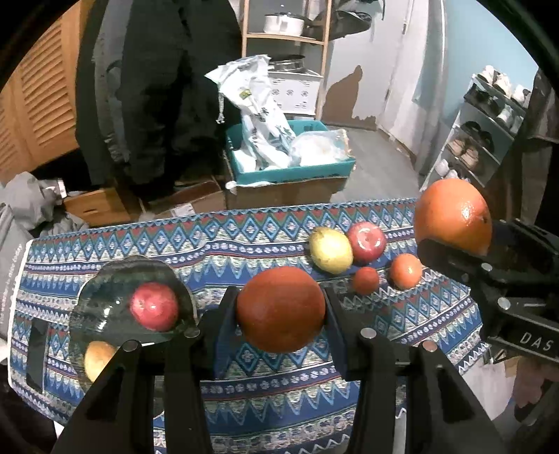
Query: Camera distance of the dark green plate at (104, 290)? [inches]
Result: 10.0 in
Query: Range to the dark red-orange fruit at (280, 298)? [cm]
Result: 9.4 cm
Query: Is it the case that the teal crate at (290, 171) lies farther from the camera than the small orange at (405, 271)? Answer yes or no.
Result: yes
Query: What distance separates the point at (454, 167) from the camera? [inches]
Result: 35.1 in
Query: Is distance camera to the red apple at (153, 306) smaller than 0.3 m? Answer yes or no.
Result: yes
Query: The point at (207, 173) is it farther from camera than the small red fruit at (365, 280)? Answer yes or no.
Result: yes
